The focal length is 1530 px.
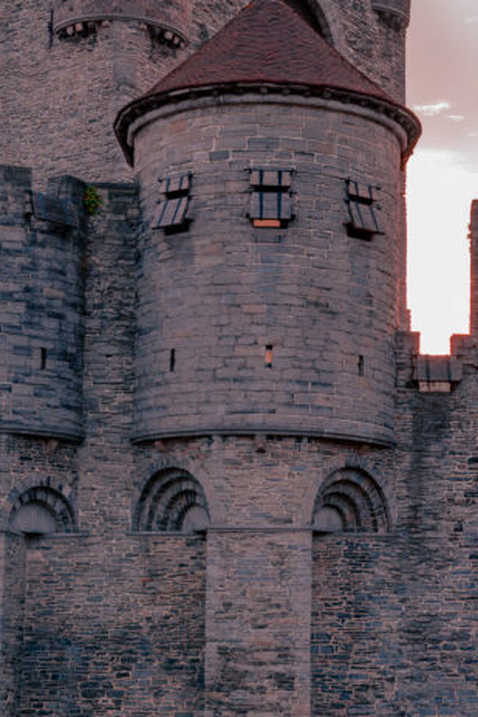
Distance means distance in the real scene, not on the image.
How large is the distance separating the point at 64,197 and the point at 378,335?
535 cm

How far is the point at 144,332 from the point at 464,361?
4.92 m

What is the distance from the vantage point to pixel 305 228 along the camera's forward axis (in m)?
22.7

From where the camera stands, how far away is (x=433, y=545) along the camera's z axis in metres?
23.0

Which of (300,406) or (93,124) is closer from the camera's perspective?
(300,406)

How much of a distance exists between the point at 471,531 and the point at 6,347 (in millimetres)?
7496

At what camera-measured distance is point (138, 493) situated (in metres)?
23.4

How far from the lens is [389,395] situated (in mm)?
23291

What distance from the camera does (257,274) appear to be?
22466mm

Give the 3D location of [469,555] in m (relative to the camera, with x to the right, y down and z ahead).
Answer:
(3.46, 2.95, 22.95)

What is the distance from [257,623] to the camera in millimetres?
21891

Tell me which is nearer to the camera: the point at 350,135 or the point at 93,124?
the point at 350,135

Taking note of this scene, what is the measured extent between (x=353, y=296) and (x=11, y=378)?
5.25 metres

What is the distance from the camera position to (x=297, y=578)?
22.0 m

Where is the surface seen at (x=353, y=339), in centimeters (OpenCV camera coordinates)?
(171, -28, 2286)

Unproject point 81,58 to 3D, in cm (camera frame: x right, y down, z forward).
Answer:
(-293, -559, 2873)

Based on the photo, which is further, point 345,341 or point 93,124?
point 93,124

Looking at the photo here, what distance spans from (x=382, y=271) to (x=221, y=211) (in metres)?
2.68

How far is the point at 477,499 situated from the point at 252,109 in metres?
6.76

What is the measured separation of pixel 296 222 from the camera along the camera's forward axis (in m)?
22.7

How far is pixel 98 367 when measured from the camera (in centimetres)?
2394
